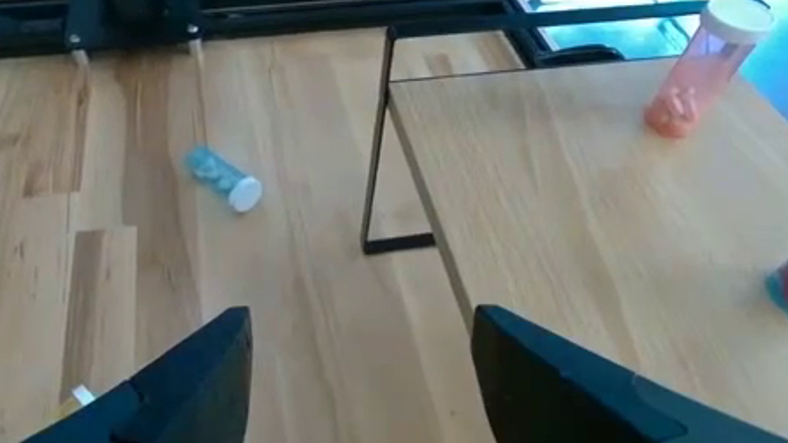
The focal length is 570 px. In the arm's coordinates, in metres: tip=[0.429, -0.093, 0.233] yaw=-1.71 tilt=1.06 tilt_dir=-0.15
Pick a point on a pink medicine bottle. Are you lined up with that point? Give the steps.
Pink medicine bottle: pixel (737, 20)
Going straight down, the gripper lands: below the picture
Offset right in the picture: about 0.164 m
Offset up in the picture: about 0.161 m
Picture right, in the arm's axes = (cos(yaw), sin(yaw)) = (cos(-1.71), sin(-1.71)) = (-0.139, -0.990)
Picture up, in the arm's axes = (-sin(yaw), cos(yaw)) = (0.990, -0.139)
Move = offset right * picture right + offset up * picture up = 0.164 * (-0.139, -0.990) + 0.161 * (0.990, -0.139) = (0.137, -0.185) m
Target = tip + move = (0.429, -0.093) + (0.137, -0.185) = (0.566, -0.278) m
Length of the move = sqrt(0.137^2 + (-0.185)^2) = 0.230 m
Lined up (within 0.02 m)? 0.230 >= 0.02, so no
